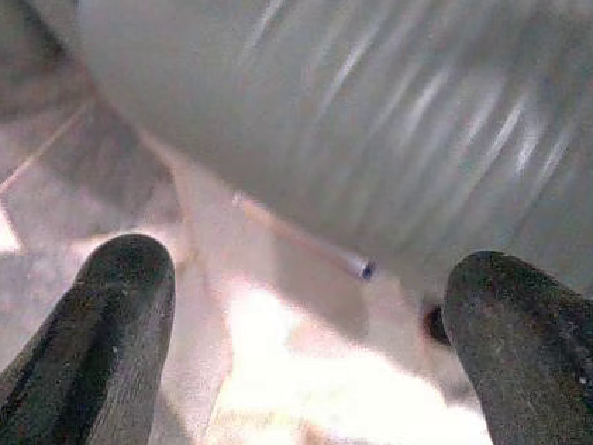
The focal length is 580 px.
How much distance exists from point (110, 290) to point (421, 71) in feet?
0.951

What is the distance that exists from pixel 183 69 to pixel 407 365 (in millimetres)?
462

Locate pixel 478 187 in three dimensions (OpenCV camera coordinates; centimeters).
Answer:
(10.3, -1.9, 33.2)

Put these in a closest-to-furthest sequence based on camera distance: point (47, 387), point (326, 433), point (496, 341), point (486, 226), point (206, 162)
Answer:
point (47, 387)
point (496, 341)
point (486, 226)
point (206, 162)
point (326, 433)

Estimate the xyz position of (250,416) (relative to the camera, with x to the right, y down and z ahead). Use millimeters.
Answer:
(-54, 225, 669)

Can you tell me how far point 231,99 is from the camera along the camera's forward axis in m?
0.358

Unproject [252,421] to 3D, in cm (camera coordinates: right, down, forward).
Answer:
(-5.0, 23.1, 66.6)

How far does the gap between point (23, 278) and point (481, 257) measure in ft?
2.429

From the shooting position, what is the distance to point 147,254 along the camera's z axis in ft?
0.319

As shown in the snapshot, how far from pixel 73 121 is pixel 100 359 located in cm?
81.6

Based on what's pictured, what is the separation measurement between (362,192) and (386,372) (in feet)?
1.257

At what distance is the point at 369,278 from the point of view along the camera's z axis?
0.718m

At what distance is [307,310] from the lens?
706 millimetres

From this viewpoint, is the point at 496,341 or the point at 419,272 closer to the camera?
the point at 496,341

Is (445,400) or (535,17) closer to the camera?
(535,17)

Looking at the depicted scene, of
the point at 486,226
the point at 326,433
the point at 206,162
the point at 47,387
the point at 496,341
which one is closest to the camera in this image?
the point at 47,387

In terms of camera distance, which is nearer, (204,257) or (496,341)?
(496,341)

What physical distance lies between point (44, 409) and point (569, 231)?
1.054 feet

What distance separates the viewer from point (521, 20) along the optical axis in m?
0.344

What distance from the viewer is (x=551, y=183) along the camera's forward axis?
324mm

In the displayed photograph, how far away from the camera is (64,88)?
2.729 feet

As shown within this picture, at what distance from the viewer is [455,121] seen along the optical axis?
33.0 cm

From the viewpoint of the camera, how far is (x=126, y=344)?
0.070 meters
